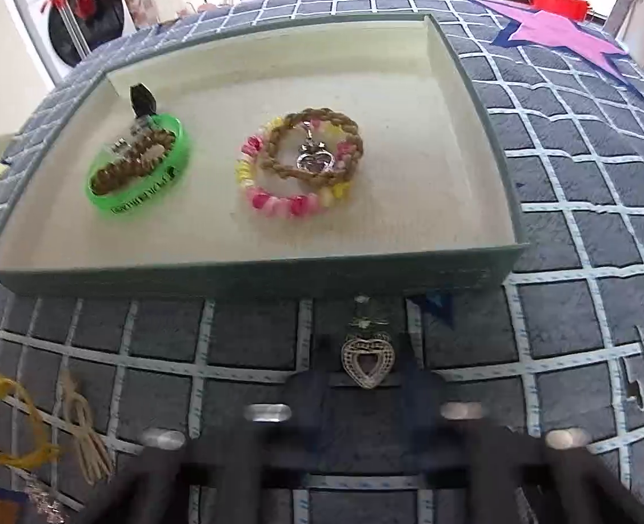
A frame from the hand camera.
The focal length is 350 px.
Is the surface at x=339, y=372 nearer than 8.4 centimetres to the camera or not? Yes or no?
No
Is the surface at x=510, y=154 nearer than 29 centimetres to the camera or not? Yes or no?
Yes
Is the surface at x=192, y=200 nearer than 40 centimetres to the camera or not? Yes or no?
Yes
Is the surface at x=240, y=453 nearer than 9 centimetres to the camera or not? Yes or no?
Yes
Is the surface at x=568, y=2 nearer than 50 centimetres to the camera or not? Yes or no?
No
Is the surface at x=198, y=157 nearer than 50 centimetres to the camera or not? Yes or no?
Yes
